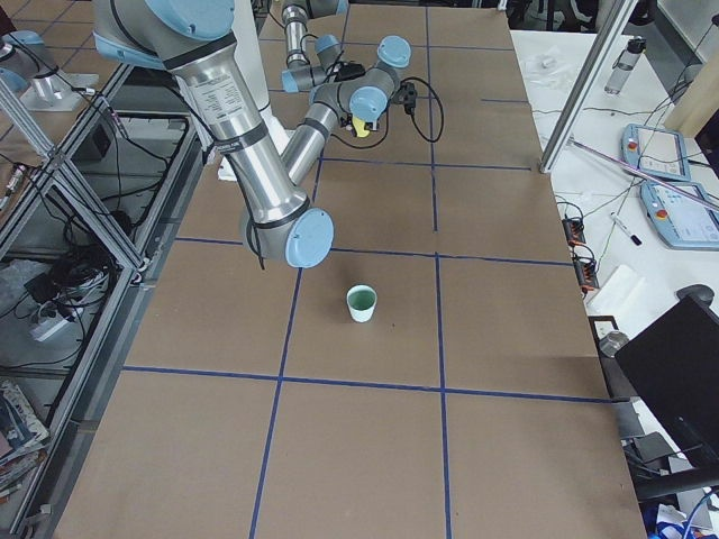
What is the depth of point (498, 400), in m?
0.995
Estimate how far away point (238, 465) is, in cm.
91.2
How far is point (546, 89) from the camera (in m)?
1.920
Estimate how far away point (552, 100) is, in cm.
186.6
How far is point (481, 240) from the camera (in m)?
1.273
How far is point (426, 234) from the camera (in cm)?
128.9
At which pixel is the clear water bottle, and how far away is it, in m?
(627, 60), 1.810 m
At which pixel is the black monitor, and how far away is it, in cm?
(670, 368), 84.1 cm
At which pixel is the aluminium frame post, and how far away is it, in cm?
(617, 19), 101.6 cm
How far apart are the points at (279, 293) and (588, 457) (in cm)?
84.4
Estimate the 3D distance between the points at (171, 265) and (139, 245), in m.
1.098
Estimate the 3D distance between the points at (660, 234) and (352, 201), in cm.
104.1
